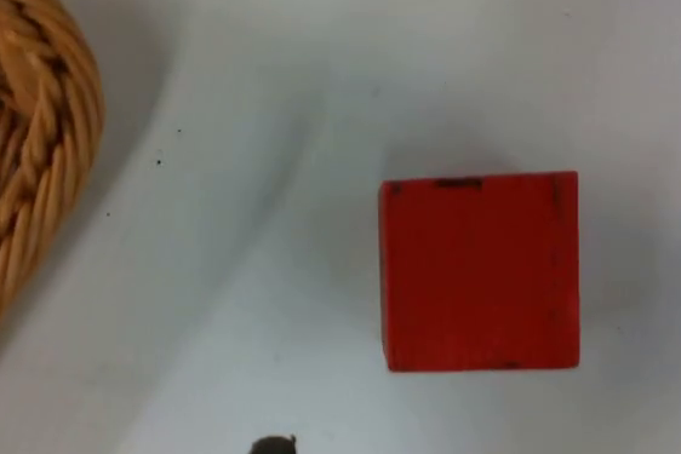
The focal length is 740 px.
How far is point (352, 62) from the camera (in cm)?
23.8
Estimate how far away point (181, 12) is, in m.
0.239
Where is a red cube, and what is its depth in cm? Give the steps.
Location: (481, 264)
Edge pixels: (381, 274), (578, 270)
Span in pixels = √((578 - 381)² + (274 - 270)²) = 197 px
Physical span ≈ 5.0 cm
Distance from the camera = focal length · physical span / span in pixels = 740 · 5.0 / 197 = 18.8 cm
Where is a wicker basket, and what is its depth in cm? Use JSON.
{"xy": [21, 82], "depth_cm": 20.3}
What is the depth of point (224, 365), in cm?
24.4
